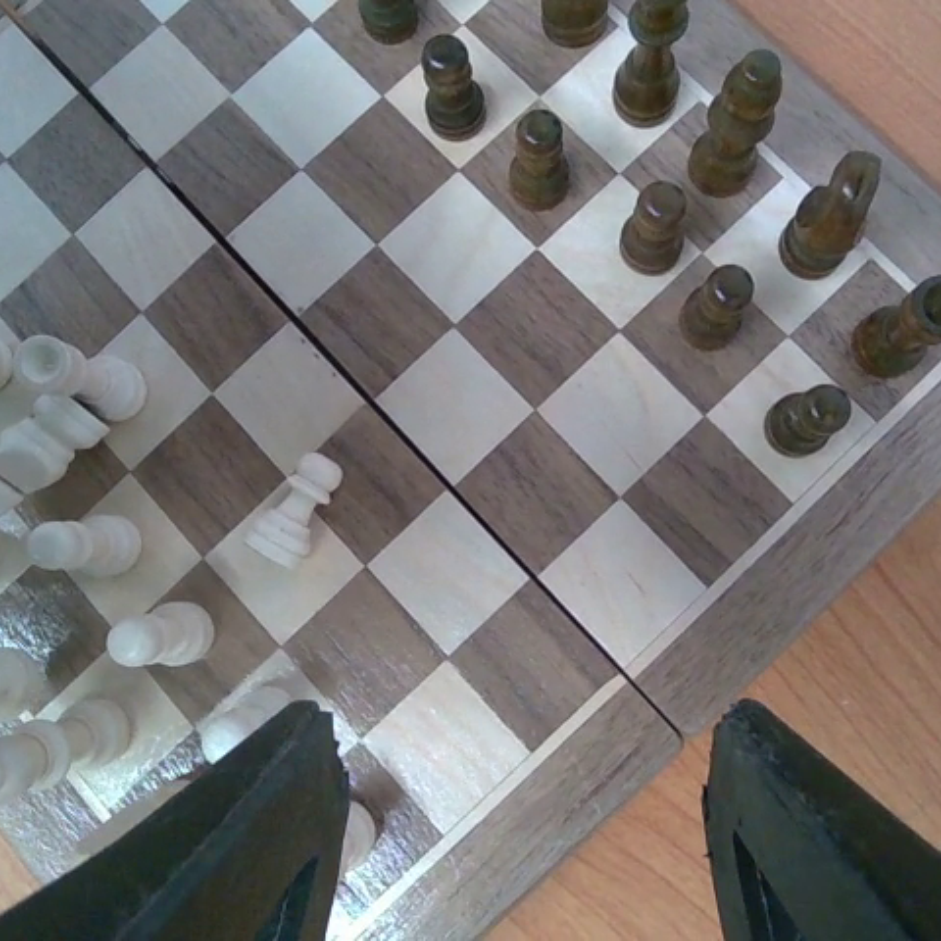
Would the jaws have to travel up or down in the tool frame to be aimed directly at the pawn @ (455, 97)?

up

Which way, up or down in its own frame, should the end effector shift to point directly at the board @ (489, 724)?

down

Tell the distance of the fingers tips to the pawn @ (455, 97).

around 0.158 meters

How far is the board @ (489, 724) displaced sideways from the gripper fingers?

left: 0.008 meters

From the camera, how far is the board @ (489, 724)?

around 0.187 meters

